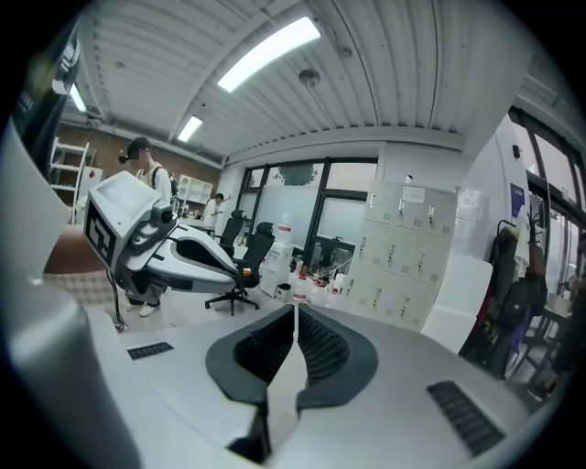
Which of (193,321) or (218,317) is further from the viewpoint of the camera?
(218,317)

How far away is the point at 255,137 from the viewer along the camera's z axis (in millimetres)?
2745

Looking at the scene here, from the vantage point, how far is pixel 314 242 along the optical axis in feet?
8.355

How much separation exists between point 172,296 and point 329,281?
7.652ft

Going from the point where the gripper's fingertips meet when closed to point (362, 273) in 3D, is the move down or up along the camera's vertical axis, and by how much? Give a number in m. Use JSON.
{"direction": "down", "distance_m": 0.323}

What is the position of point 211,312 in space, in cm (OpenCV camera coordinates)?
(-103.1, 93.1, 143.0)

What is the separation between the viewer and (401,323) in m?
1.040

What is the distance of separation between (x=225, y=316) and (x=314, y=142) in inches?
118.14

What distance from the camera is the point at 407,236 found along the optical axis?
110.1cm

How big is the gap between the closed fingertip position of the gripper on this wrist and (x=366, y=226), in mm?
1445

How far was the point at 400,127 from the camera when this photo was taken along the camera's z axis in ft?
4.469

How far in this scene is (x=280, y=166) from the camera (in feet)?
10.392

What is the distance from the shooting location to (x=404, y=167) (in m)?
1.461

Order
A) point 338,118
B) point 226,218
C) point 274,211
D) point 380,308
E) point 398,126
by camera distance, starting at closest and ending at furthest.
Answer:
point 380,308 < point 398,126 < point 338,118 < point 274,211 < point 226,218

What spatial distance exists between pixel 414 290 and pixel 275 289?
1866 mm

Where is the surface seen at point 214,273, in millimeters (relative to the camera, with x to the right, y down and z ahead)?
(-95, 43, 147)

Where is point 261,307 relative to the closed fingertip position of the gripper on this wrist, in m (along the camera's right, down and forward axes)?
(-0.482, 0.945, 1.714)

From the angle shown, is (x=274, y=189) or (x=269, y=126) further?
(x=274, y=189)

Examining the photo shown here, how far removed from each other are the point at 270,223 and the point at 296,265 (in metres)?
0.982

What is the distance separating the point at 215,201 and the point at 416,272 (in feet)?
14.239

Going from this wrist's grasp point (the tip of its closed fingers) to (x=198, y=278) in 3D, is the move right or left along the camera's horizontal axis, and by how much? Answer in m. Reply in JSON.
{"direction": "left", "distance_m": 0.100}

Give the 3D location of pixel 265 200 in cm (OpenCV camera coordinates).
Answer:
(-77.9, -93.6, 339.9)

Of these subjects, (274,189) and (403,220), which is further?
(274,189)

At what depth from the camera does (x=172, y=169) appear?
9.996 feet

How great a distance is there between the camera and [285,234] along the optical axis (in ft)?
7.048

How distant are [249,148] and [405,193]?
3714mm

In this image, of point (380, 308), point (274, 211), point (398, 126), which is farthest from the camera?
point (274, 211)
